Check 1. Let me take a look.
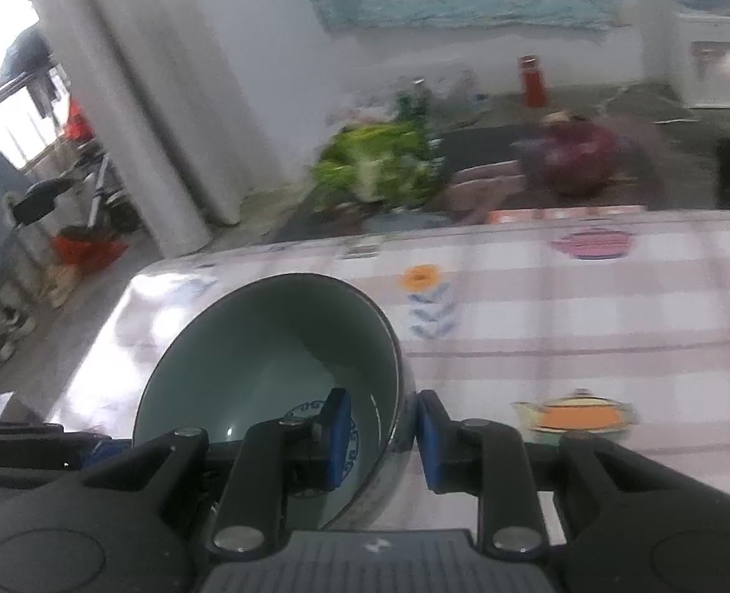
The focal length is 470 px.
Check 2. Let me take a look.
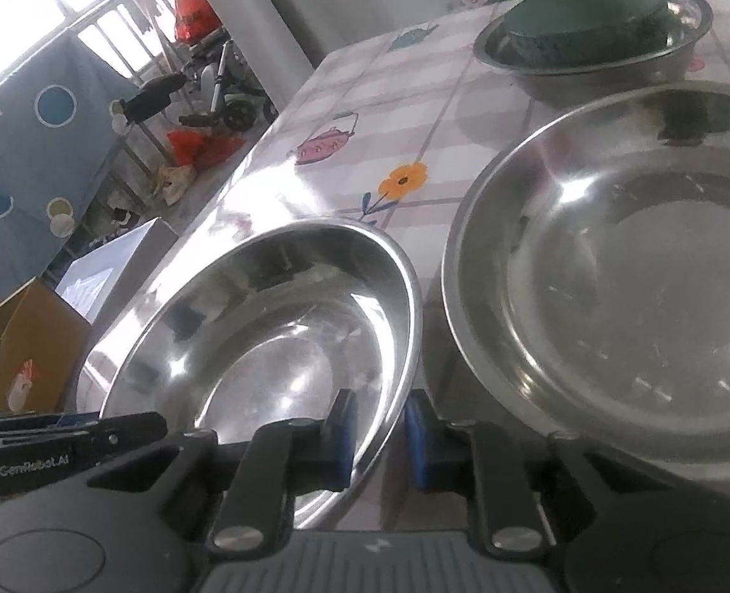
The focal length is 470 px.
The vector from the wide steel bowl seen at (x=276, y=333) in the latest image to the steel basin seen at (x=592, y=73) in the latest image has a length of 0.21 m.
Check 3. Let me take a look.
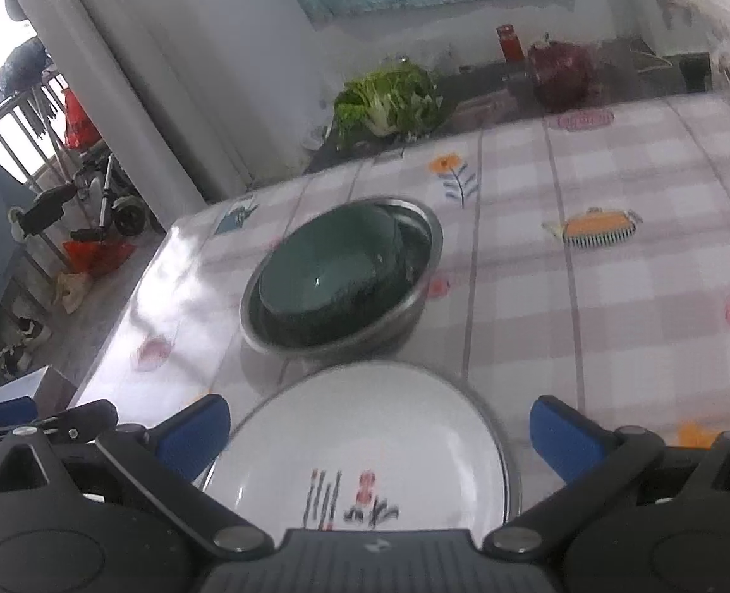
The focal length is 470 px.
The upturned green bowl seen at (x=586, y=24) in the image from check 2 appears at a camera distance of 0.23 m.
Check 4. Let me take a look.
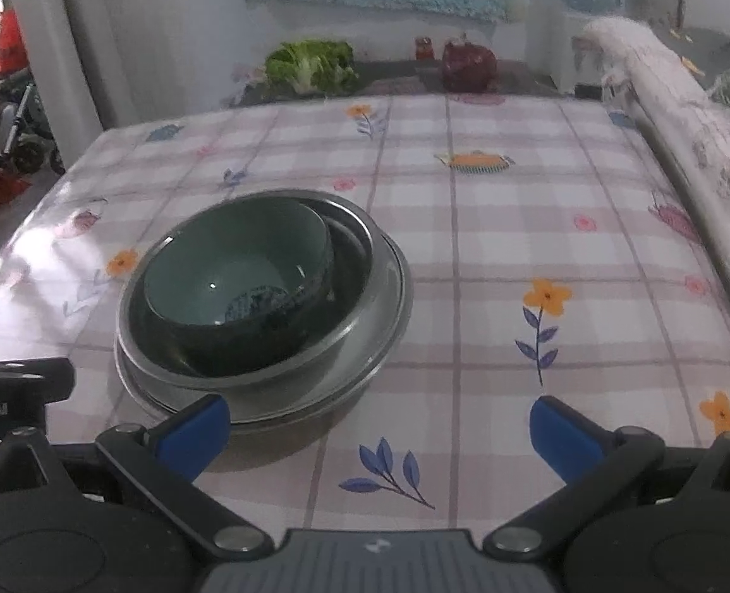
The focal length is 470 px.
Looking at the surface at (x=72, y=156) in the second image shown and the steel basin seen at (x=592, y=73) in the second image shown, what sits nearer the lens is the steel basin seen at (x=592, y=73) in the second image shown.
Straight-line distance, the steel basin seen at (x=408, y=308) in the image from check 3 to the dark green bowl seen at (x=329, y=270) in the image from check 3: 0.12 m.
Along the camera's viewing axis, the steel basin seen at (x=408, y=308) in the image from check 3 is 0.30 m out.
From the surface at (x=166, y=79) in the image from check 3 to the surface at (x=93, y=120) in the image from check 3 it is 0.32 m.
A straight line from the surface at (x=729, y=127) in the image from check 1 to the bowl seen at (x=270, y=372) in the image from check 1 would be 1.75 m long.
